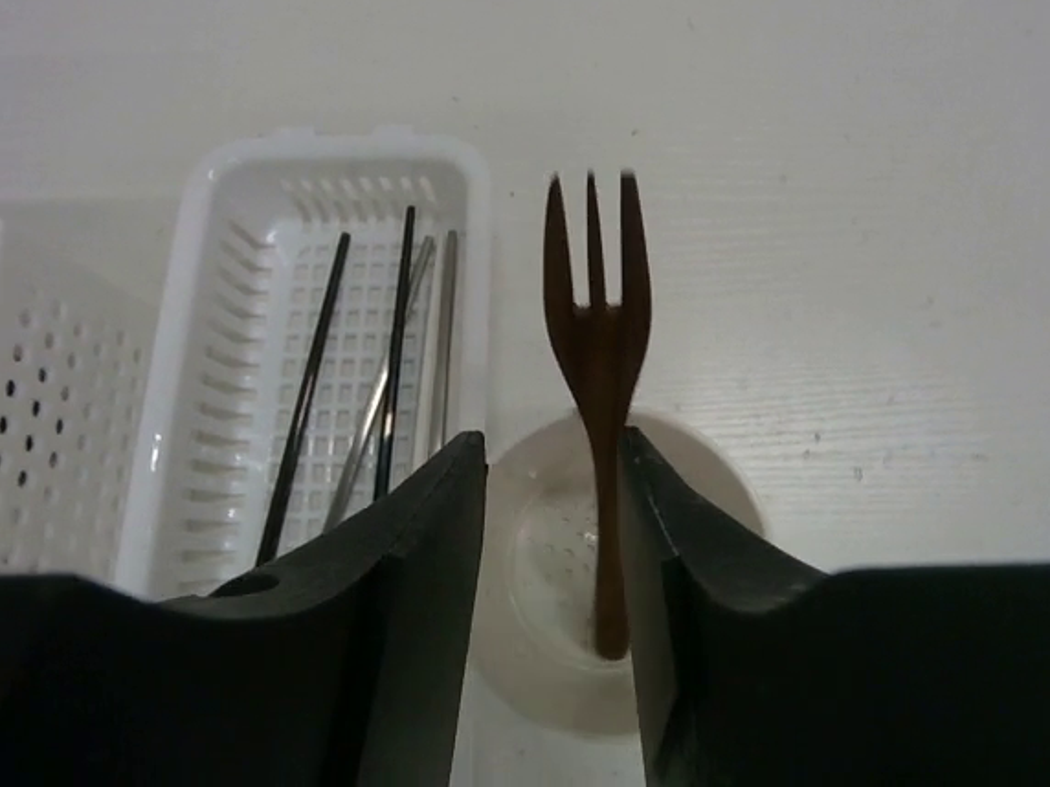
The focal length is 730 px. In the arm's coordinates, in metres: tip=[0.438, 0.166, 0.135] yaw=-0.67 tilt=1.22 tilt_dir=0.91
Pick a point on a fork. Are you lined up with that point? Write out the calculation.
Fork: pixel (599, 342)
Going straight down, the gripper lands at: (573, 512)
Offset right in the image ≈ 0.010 m
Offset up in the image ≈ 0.021 m
Image right, in the arm's axes = (cos(yaw), sin(yaw)) = (cos(-0.67), sin(-0.67)) = (0.784, -0.621)
Image up, in the arm's axes = (-sin(yaw), cos(yaw)) = (0.621, 0.784)
Move = offset right × image right + offset up × image up = 0.010 × (0.784, -0.621) + 0.021 × (0.621, 0.784) = (0.021, 0.010) m
Target = tip + move = (0.438, 0.166) + (0.021, 0.010) = (0.459, 0.176) m
Distance to move = √(0.021² + 0.010²) = 0.023 m
Lined up (within 0.02 m)? 0.023 ≥ 0.02, so no
